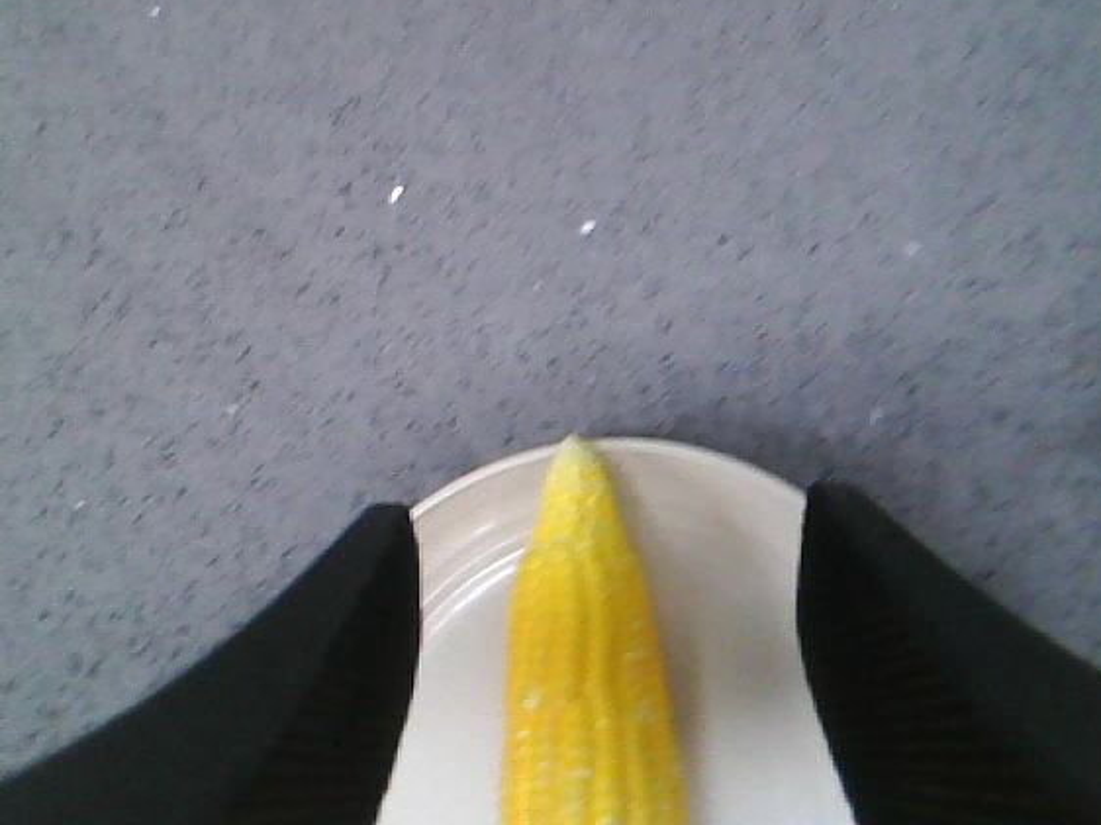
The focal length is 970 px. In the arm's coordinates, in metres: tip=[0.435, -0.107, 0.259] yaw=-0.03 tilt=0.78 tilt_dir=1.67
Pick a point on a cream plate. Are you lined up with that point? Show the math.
Cream plate: pixel (735, 590)
Spot straight below the gripper: (665, 644)
Gap right in the picture ≈ 0.021 m
Gap up in the picture ≈ 0.016 m
Picture right, in the arm's axes = (cos(yaw), sin(yaw)) = (cos(-0.03), sin(-0.03)) = (1.000, -0.030)
Picture up, in the arm's axes = (-sin(yaw), cos(yaw)) = (0.030, 1.000)
Move = gap right × picture right + gap up × picture up = 0.021 × (1.000, -0.030) + 0.016 × (0.030, 1.000) = (0.021, 0.015) m
New position = tip + move = (0.435, -0.107) + (0.021, 0.015) = (0.456, -0.092) m
Length of the move = √(0.021² + 0.015²) = 0.026 m
Lined up (within 0.02 m)? 0.026 ≥ 0.02, so no
